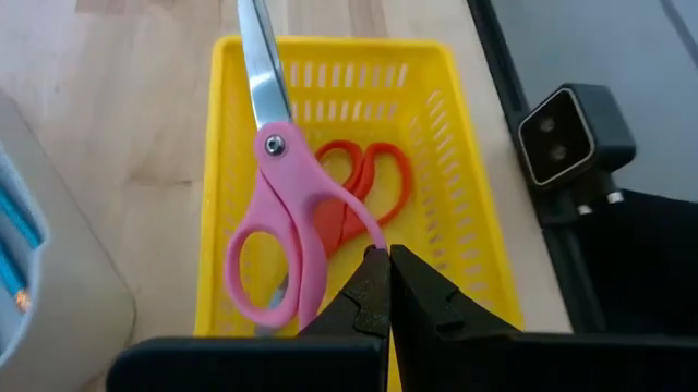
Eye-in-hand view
Find the depth of pixel (215, 88). 0.140 m
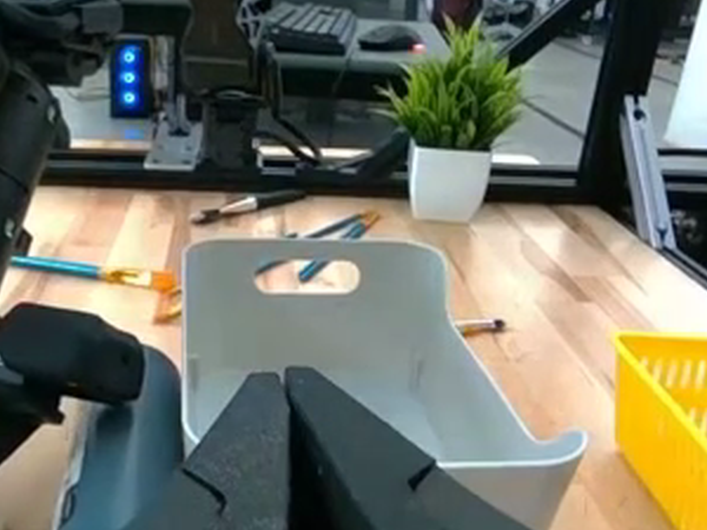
Find the depth of pixel (90, 326). 0.259 m
